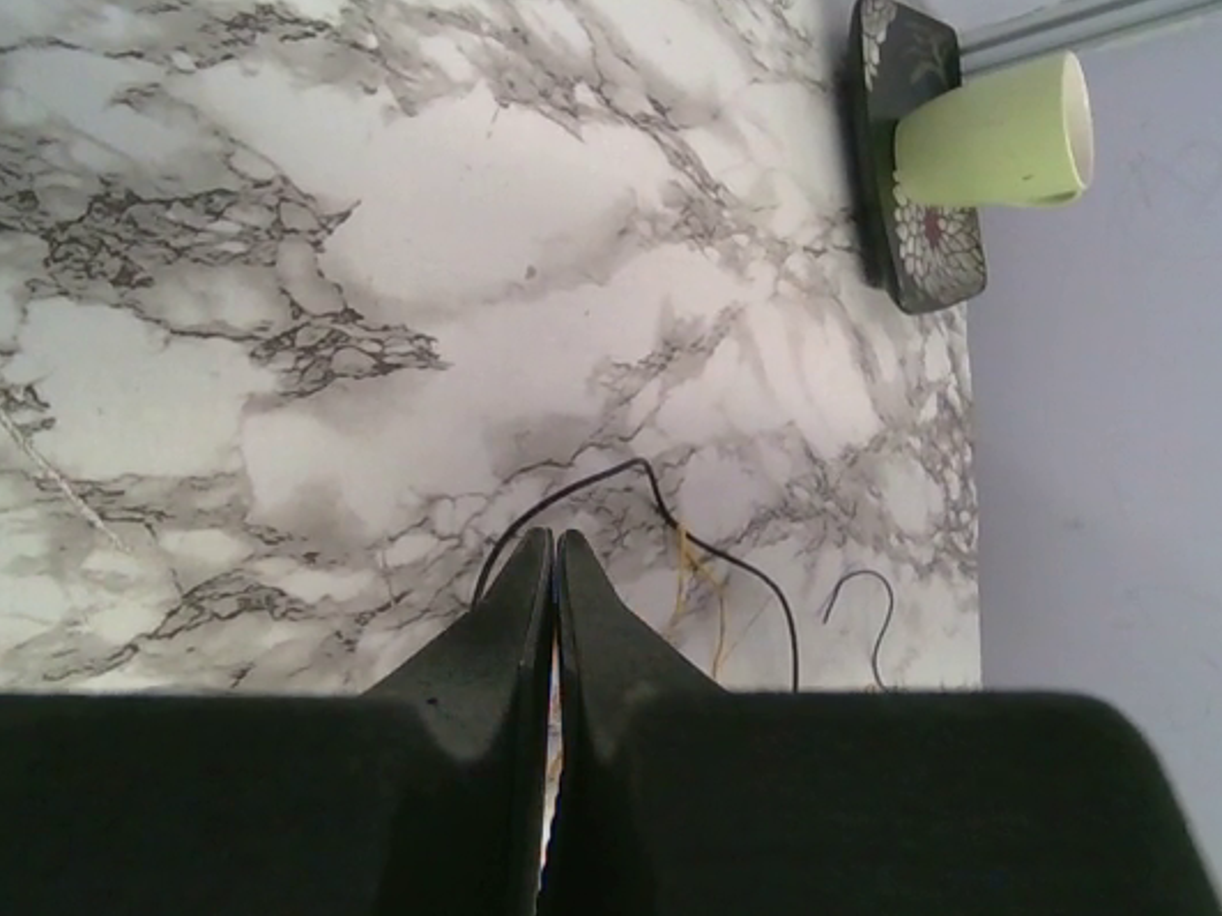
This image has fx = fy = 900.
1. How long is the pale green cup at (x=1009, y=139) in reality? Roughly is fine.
~5 inches
